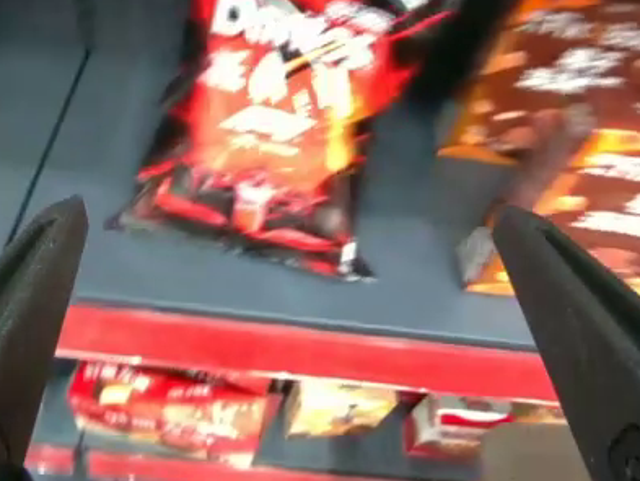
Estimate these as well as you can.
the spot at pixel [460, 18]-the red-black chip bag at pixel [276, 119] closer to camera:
the red-black chip bag at pixel [276, 119]
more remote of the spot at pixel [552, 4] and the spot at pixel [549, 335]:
the spot at pixel [552, 4]
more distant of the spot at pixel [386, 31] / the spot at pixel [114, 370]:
the spot at pixel [114, 370]
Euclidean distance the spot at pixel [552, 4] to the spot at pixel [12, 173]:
43.0 centimetres
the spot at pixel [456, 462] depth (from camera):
77.6 centimetres
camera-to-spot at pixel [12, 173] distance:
40.6 centimetres
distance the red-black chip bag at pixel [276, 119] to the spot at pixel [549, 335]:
25.6 centimetres
